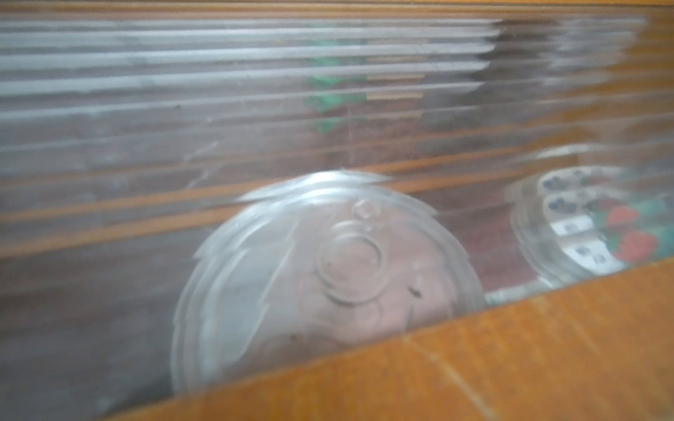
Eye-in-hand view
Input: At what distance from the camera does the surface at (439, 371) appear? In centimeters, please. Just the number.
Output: 5.8
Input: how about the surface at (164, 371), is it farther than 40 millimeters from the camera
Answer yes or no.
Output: yes
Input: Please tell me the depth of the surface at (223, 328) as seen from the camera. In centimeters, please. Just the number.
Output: 7.5
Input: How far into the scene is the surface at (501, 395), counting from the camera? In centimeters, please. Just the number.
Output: 6.2
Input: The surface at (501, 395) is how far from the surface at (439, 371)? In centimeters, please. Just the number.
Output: 2.0
